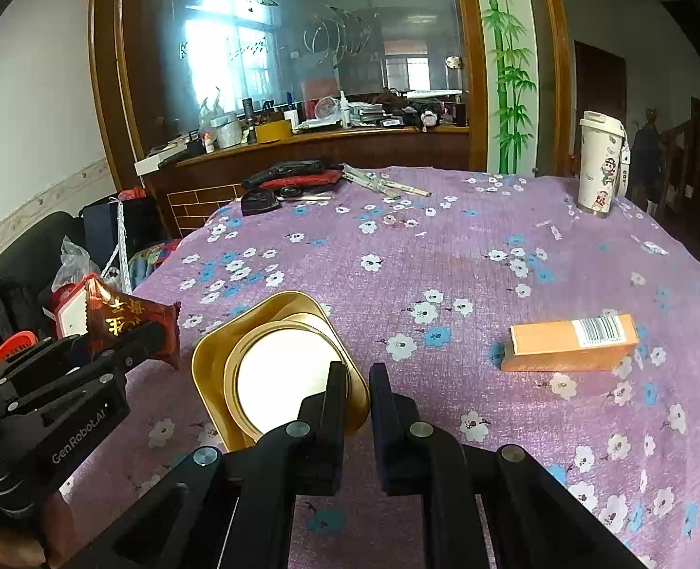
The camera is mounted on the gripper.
Prompt: In terms of depth, which comes first from the camera: the orange carton at pixel <570, 342> or the gold foil tray at pixel <213, 364>? Format: JSON
Response: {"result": "gold foil tray"}

Prompt: For my depth test, please say which of point <245, 435> and the wrapper at pixel <129, 322> is the farther object. Format: JSON
Response: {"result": "wrapper at pixel <129, 322>"}

Prompt: How far is the wrapper at pixel <129, 322> located from the gold foil tray at pixel <213, 364>, in mm? Format: JSON
Response: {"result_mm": 69}

Prompt: Can you measure the orange carton at pixel <570, 342> to point <236, 98>, in mm? Format: JSON
Response: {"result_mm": 1129}

